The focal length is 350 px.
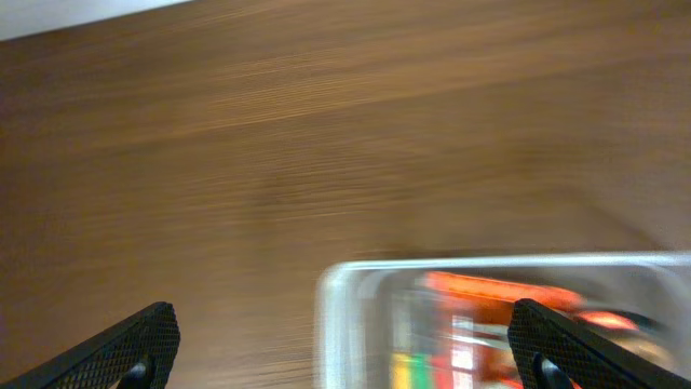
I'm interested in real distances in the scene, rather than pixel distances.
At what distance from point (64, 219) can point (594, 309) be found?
0.545 meters

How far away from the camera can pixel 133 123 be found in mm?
382

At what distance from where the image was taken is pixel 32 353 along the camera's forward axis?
0.377m

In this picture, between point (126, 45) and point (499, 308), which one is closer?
point (499, 308)

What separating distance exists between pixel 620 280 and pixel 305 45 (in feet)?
1.225

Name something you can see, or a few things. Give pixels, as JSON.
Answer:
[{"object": "blurred container", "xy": [336, 313]}]

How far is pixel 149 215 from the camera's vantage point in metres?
0.372

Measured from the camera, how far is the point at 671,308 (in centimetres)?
30.3

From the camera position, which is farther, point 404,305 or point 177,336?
point 404,305

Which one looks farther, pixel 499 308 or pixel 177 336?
pixel 499 308

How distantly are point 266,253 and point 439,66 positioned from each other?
254 millimetres

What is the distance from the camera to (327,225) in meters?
0.347

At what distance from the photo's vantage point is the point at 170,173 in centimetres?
37.2

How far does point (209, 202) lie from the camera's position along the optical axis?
1.195 feet

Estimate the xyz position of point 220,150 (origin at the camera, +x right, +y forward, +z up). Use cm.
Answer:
(-13.2, 36.7, 4.7)

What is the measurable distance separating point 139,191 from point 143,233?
0.046 meters

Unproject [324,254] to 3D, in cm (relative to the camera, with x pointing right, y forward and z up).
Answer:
(-2.2, 34.5, -5.7)

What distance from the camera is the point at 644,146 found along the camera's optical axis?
31.6cm
